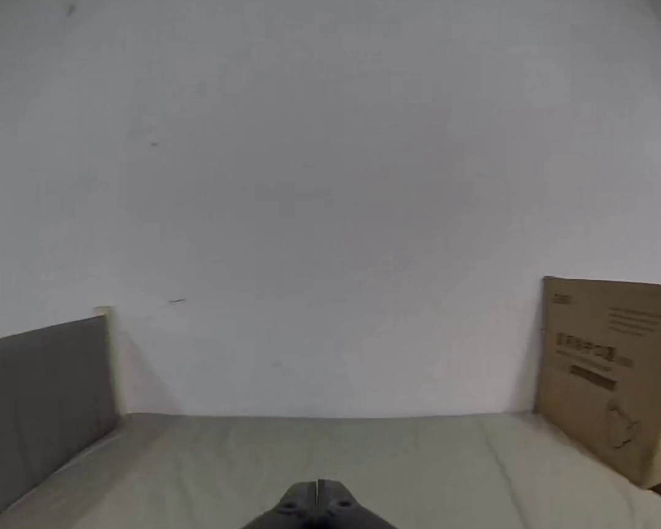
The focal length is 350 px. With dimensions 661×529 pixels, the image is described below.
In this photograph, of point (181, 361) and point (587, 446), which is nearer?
point (587, 446)

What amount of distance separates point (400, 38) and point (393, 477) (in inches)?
54.88

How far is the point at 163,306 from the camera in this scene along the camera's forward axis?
3.476ft

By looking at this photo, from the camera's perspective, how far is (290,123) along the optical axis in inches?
43.23

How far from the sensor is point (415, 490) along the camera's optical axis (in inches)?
24.51

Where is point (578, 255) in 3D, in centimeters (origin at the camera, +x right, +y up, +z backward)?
(93.4, 8.1, -112.8)

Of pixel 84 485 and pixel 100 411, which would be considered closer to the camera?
pixel 84 485

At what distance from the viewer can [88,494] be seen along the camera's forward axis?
513mm

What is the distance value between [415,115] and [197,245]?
0.83 m

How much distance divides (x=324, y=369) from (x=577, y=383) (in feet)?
2.70

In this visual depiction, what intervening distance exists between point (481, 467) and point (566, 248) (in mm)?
865

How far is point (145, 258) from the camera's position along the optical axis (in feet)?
3.49

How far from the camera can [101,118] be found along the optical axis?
107.2 cm

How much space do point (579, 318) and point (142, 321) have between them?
141.4 cm

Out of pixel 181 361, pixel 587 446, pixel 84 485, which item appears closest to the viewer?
pixel 84 485

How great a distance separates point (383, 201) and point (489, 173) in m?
0.39

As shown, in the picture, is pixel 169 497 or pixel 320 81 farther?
pixel 320 81

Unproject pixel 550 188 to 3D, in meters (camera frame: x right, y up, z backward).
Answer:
(0.802, 0.316, -1.130)

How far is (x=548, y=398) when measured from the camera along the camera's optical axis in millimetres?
1014

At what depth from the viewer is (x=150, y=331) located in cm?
105.4

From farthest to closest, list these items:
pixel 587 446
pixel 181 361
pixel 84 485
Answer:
pixel 181 361
pixel 587 446
pixel 84 485

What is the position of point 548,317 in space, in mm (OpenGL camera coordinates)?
(776, -151, -1089)

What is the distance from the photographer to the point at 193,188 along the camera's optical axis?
1.08 meters
